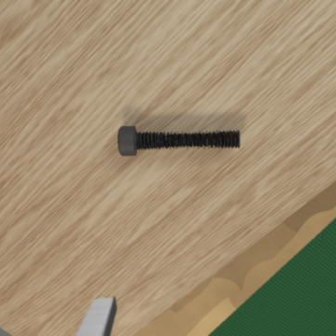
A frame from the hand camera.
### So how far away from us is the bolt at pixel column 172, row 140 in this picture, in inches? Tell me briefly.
Its depth is about 15.5 in.

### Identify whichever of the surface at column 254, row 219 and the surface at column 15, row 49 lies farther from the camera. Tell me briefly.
The surface at column 254, row 219 is the farther one.

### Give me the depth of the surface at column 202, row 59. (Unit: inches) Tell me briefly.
15.1 in from the camera.

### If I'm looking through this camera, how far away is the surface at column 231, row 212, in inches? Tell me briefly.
17.6 in or so.

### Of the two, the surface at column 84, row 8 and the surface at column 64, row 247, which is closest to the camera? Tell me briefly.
It's the surface at column 84, row 8.

